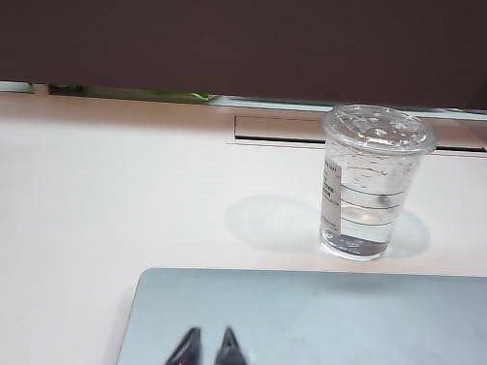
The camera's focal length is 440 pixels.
If the gripper moves 10 in in the direction it points, is it still short of the smooth silver laptop at [344, 324], or not? No
Is the gripper currently to the right of the smooth silver laptop at [344, 324], so that it must move left? No
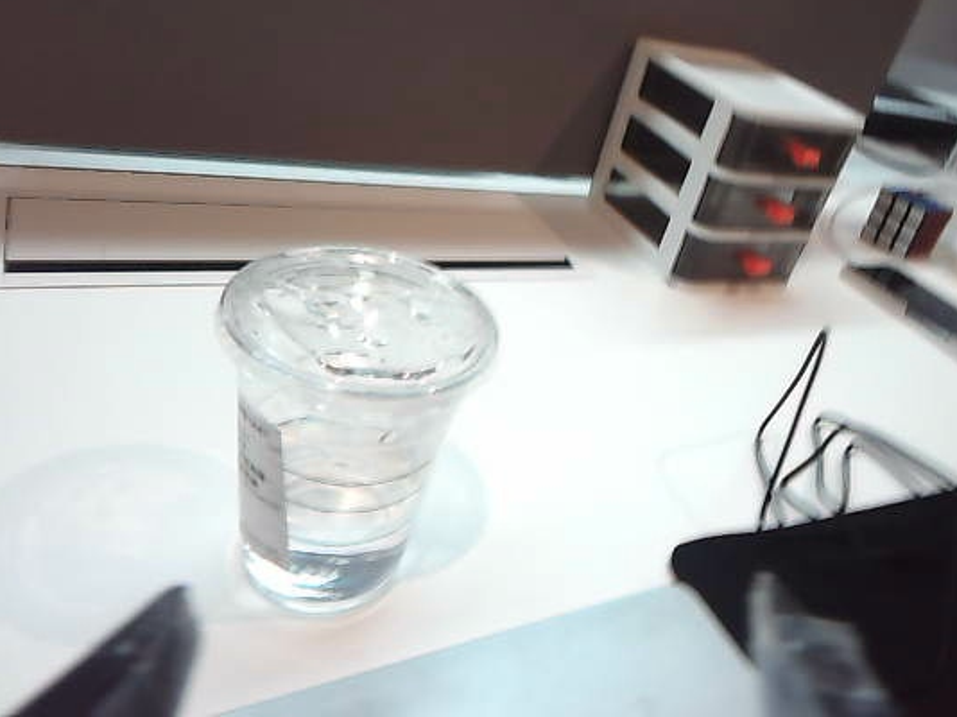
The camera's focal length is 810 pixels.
If the gripper moves 9 in in the direction it points, is it still short of the cup at [357, 422], or not? No
Is the gripper currently to the right of the cup at [357, 422], so that it must move left? Yes
